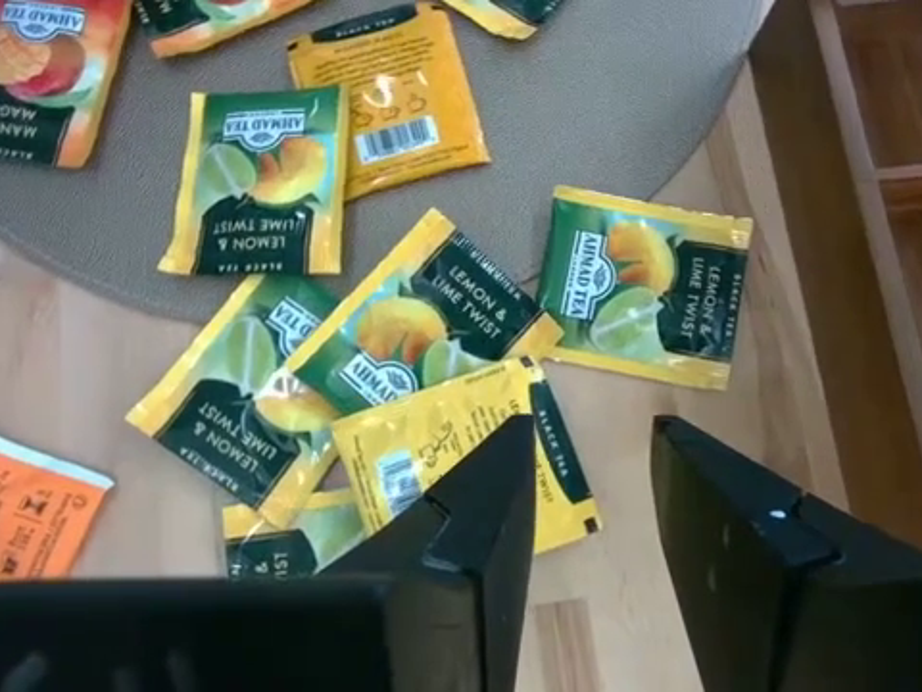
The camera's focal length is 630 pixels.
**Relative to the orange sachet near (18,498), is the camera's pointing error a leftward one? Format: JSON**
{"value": "no"}

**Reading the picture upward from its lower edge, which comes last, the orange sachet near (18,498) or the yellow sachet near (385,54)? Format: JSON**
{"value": "the yellow sachet"}

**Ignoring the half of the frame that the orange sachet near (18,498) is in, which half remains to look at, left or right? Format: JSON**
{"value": "right"}

